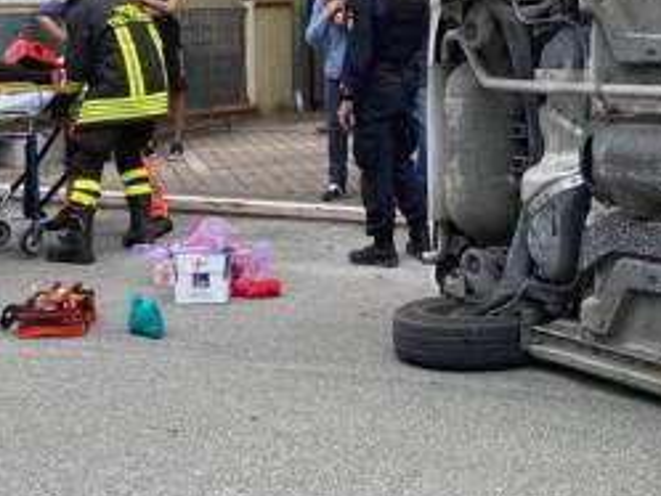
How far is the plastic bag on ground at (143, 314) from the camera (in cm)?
828.9
